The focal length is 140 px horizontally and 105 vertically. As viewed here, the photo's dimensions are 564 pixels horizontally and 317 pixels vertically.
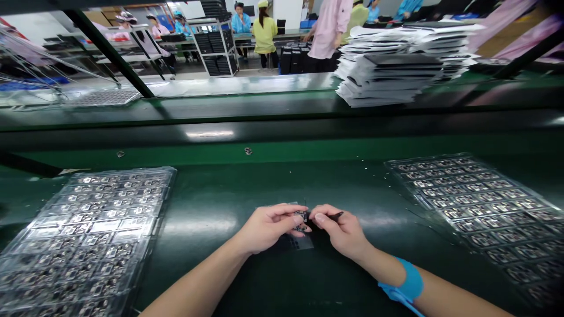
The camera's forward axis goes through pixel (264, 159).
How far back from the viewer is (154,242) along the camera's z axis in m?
0.30

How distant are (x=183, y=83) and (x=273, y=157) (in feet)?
3.50

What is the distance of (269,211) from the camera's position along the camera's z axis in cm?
24.5

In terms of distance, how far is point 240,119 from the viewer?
2.168ft

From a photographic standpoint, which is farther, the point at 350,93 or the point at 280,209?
the point at 350,93

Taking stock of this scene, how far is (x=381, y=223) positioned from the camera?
1.029 feet

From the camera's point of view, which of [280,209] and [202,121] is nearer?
[280,209]

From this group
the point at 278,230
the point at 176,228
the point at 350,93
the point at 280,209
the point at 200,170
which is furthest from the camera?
the point at 350,93

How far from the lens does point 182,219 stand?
338 millimetres

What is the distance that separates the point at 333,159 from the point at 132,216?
22.65 inches

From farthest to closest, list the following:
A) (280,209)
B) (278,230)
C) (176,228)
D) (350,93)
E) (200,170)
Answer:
1. (350,93)
2. (200,170)
3. (176,228)
4. (280,209)
5. (278,230)

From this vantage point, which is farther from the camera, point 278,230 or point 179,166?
point 179,166

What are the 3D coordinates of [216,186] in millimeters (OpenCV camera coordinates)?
(-134, 102, 394)

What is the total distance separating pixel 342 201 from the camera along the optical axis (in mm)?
354

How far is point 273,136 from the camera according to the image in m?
0.56

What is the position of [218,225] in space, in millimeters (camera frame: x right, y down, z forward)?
(-104, 200, 320)

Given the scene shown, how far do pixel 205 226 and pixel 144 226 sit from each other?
128mm

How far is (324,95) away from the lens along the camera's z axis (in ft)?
2.55

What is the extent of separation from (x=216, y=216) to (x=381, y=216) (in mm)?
386

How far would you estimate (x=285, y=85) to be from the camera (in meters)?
2.66

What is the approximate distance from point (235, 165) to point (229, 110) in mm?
429

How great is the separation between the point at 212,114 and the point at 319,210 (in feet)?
2.25

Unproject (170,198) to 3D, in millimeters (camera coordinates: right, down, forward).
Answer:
(-250, 138, 374)
